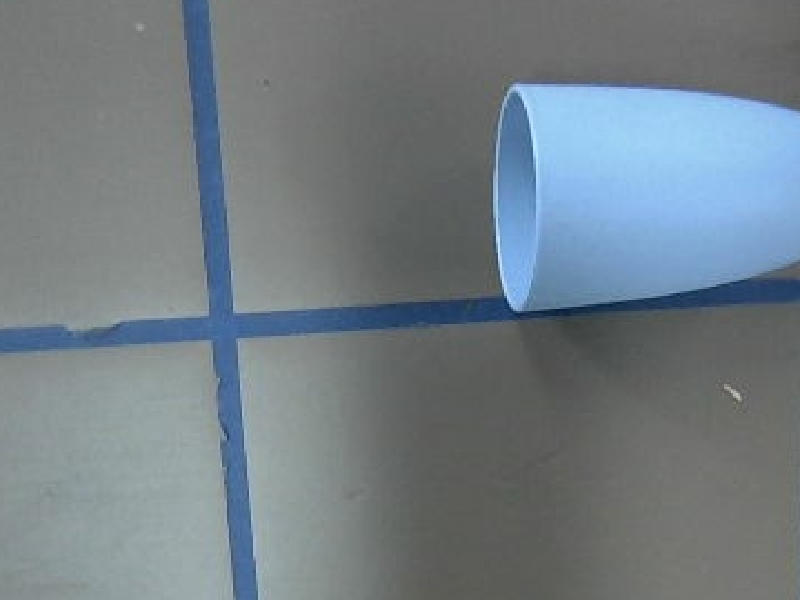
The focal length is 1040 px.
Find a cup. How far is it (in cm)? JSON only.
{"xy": [632, 192], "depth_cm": 33.7}
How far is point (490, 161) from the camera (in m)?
0.407
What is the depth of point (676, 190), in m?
0.340
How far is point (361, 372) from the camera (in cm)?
42.2
